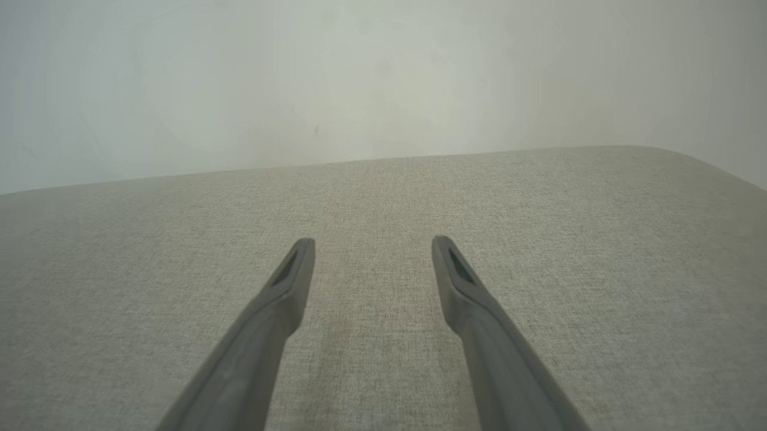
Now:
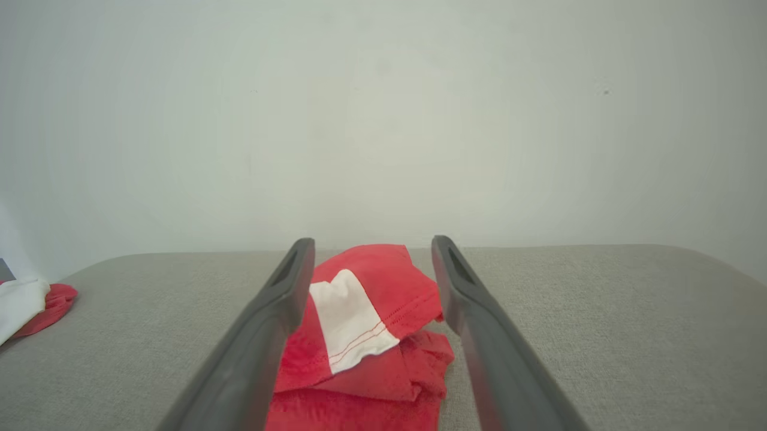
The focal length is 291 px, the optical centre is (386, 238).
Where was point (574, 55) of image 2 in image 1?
out of view
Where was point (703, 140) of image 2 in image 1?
[685, 25]
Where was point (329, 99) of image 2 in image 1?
out of view
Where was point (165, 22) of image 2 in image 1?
out of view
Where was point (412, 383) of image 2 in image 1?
hidden
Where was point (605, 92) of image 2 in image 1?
out of view
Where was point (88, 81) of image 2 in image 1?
out of view
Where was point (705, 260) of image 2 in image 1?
[683, 157]
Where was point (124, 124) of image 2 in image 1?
out of view
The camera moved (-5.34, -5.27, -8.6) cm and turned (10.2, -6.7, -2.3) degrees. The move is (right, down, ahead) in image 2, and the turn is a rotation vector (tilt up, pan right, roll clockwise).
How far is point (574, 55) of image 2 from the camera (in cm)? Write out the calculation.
In image 1: out of view, so can't triangulate
Depth by eye ≈ 45.2 cm
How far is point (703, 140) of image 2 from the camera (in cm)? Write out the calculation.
In image 1: (685, 25)
Lens distortion: too large to triangulate
Depth by eye ≈ 46.0 cm
